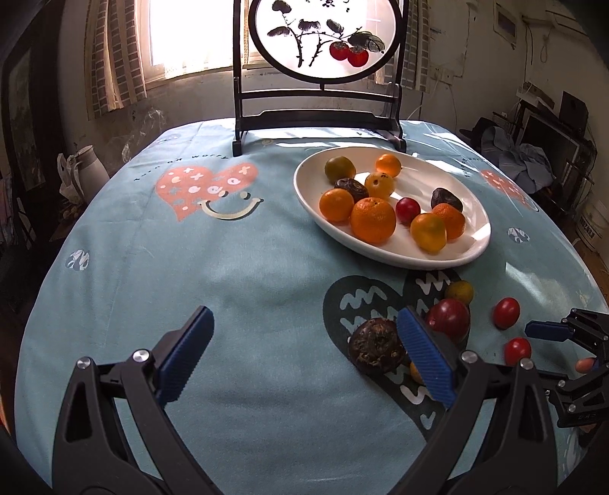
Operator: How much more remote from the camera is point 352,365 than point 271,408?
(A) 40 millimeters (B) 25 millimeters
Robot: B
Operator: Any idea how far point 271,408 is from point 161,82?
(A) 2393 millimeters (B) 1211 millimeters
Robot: B
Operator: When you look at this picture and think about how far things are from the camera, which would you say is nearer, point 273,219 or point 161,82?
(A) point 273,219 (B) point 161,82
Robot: A
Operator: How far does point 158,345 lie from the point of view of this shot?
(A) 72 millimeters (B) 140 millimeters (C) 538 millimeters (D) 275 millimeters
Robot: A
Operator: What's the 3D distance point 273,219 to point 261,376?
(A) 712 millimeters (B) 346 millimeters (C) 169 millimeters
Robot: C
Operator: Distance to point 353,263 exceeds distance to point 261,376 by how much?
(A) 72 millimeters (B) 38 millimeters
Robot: A
